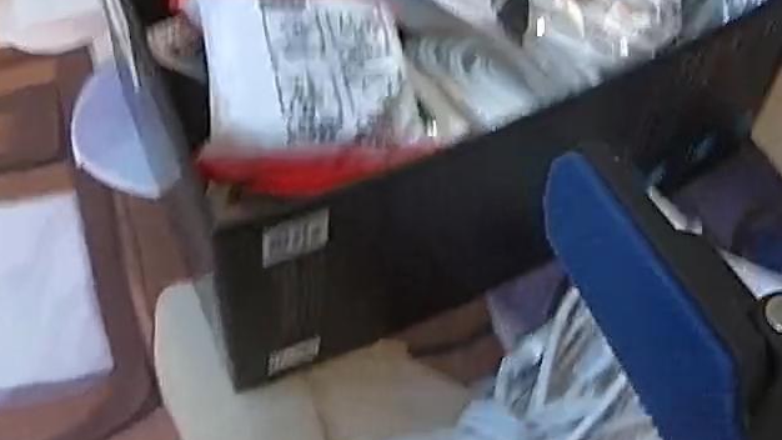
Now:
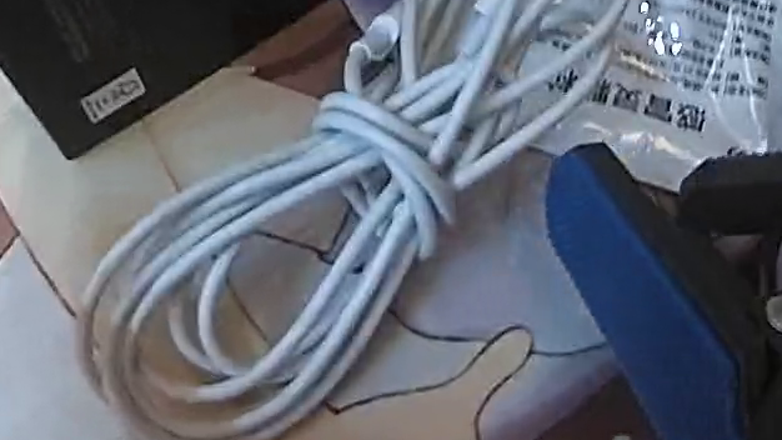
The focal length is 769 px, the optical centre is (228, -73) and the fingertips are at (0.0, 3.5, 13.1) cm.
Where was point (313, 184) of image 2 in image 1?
out of view
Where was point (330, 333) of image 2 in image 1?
out of view
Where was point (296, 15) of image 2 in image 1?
[447, 307]
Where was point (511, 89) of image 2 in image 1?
[618, 411]
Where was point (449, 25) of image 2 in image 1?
[571, 359]
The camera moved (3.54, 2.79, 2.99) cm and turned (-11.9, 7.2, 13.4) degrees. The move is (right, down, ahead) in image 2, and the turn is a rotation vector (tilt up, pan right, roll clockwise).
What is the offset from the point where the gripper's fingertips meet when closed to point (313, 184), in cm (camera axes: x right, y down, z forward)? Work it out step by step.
Match in image 1: out of view, so can't triangulate
Estimated depth ~ 11.4 cm
Right of the camera ~ 1.3 cm
Down from the camera ~ 4.0 cm
Offset = (right, down, depth) - fingertips = (1.3, 4.0, 11.4) - (0.0, 3.5, 13.1) = (1.3, 0.5, -1.7) cm
Would the fingertips close on that exact spot? yes
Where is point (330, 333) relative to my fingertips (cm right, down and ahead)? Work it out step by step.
Match in image 1: out of view, so can't triangulate
Estimated depth ~ 11.1 cm
Right of the camera ~ 1.7 cm
Down from the camera ~ 6.6 cm
Offset = (right, down, depth) - fingertips = (1.7, 6.6, 11.1) - (0.0, 3.5, 13.1) = (1.7, 3.1, -2.0) cm
Would the fingertips close on that exact spot? no
